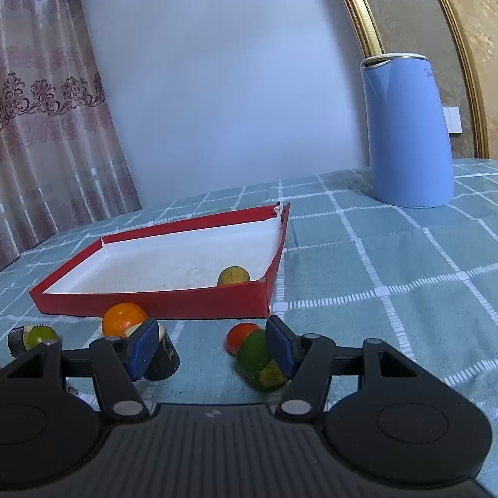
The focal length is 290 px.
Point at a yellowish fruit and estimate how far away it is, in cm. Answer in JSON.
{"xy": [233, 274], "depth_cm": 25.7}
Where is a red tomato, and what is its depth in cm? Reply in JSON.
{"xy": [238, 334], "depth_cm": 19.4}
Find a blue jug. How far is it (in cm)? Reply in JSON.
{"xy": [410, 151], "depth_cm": 31.1}
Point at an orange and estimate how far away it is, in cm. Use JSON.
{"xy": [120, 317], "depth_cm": 23.2}
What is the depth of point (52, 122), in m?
1.088
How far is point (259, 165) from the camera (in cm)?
111.6
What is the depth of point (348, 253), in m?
0.282
